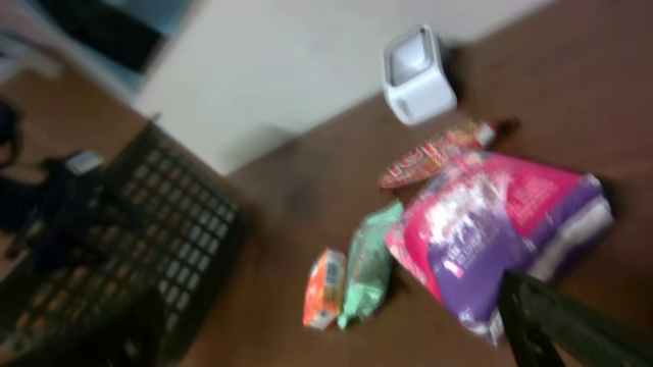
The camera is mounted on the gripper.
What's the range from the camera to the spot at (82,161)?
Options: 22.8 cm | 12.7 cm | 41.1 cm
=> 41.1 cm
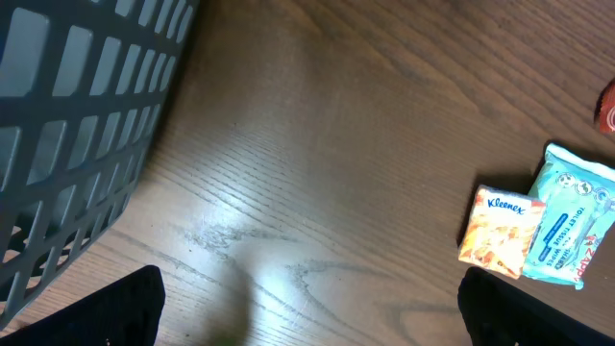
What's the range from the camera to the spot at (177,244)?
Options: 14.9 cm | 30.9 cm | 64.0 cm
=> 30.9 cm
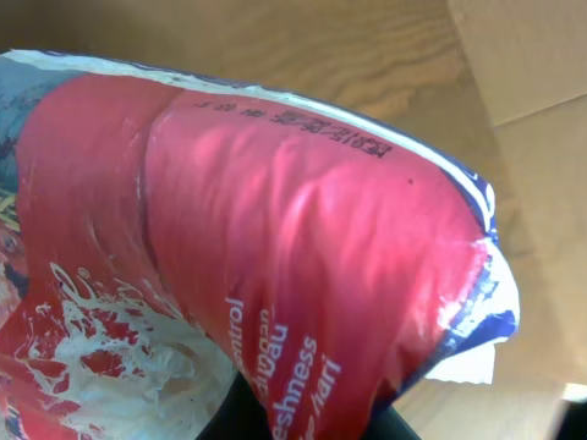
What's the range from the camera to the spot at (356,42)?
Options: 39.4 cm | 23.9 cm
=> 39.4 cm
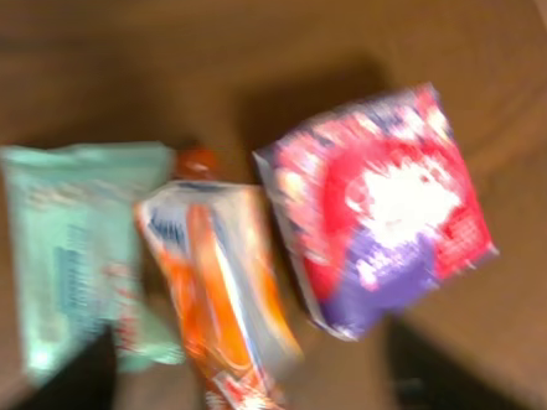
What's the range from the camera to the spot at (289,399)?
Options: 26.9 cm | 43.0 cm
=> 26.9 cm
